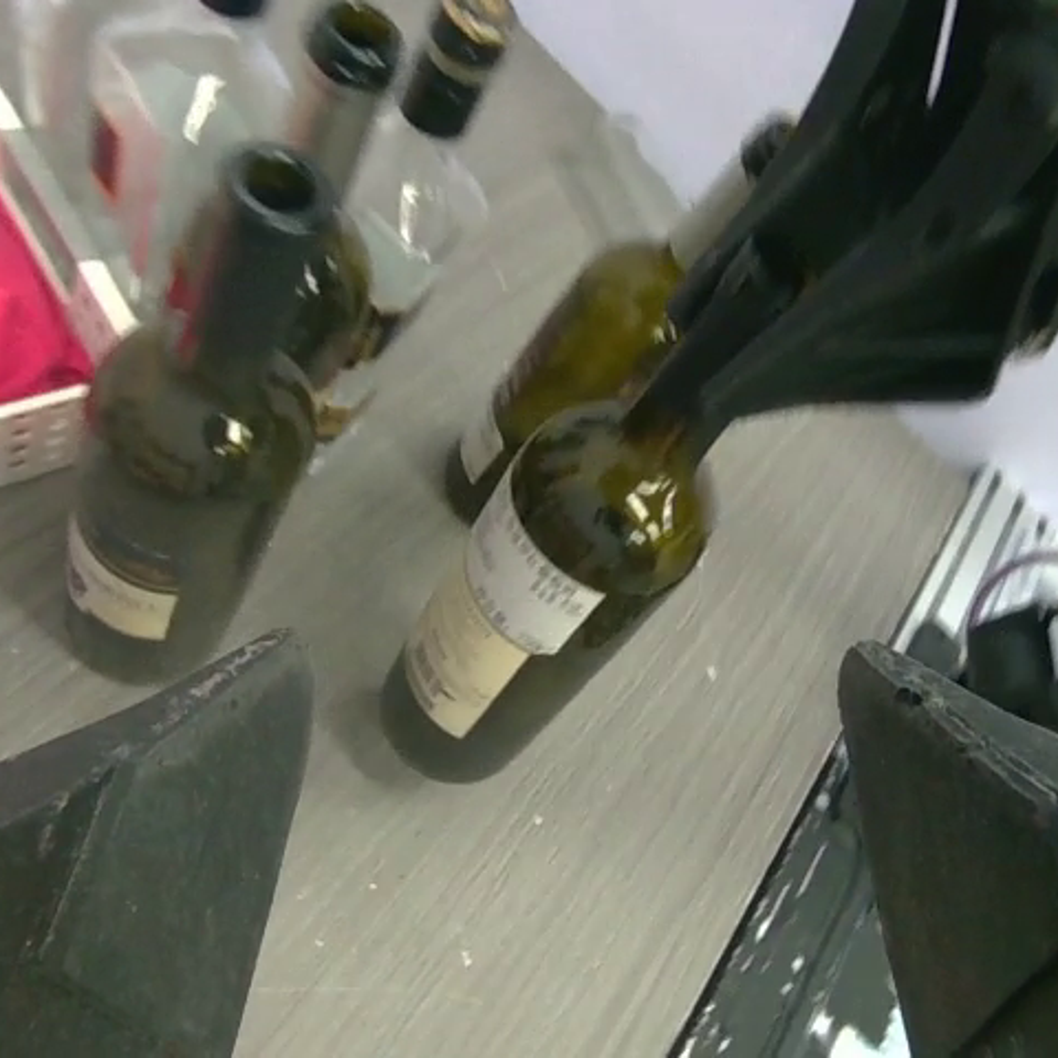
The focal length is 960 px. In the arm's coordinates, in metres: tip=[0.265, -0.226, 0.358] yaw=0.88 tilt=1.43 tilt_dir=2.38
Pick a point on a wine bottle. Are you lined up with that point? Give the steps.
Wine bottle: pixel (591, 527)
Where the gripper would land if it went straight down: (233, 944)
Error right in the image: about 0.061 m
Error up in the image: about 0.102 m
Image right, in the arm's axes = (cos(yaw), sin(yaw)) = (cos(0.88), sin(0.88)) = (0.637, 0.771)
Image up, in the arm's axes = (-sin(yaw), cos(yaw)) = (-0.771, 0.637)
Move = error right * image right + error up * image up = 0.061 * (0.637, 0.771) + 0.102 * (-0.771, 0.637) = (-0.040, 0.112) m
Target = tip + move = (0.265, -0.226) + (-0.040, 0.112) = (0.225, -0.114) m
Distance to move = sqrt((-0.040)^2 + 0.112^2) = 0.119 m
Lined up (within 0.02 m)? 0.119 >= 0.02, so no
